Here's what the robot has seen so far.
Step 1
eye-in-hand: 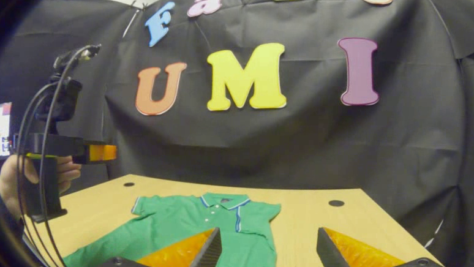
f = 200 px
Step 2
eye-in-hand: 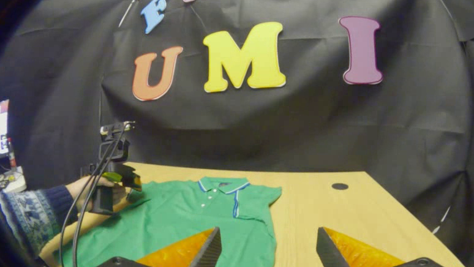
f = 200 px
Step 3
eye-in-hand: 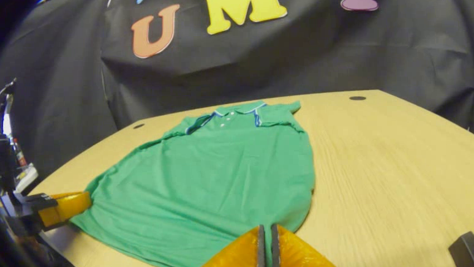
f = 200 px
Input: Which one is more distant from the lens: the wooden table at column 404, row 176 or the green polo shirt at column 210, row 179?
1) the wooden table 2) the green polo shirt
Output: 2)
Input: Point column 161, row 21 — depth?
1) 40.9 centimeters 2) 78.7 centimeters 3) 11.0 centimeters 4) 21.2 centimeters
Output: 2)
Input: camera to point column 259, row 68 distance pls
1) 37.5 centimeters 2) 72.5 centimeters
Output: 2)
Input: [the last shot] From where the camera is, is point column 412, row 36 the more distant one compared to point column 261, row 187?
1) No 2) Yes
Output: 2)
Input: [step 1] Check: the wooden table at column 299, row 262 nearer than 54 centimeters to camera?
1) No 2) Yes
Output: 2)
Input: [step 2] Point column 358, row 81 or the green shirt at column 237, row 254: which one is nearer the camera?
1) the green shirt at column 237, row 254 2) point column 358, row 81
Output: 1)
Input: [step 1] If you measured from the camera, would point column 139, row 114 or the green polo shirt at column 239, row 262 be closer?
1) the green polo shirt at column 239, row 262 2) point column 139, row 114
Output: 1)
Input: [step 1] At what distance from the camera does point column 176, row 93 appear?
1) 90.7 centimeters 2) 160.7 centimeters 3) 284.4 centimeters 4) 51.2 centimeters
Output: 1)
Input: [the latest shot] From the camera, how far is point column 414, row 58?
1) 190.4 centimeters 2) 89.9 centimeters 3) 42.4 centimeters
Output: 3)
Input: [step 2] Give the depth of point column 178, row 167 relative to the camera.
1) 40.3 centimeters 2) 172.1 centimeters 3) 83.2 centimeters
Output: 3)
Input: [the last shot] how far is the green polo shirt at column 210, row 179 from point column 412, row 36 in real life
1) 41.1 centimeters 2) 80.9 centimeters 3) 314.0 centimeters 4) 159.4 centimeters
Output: 2)
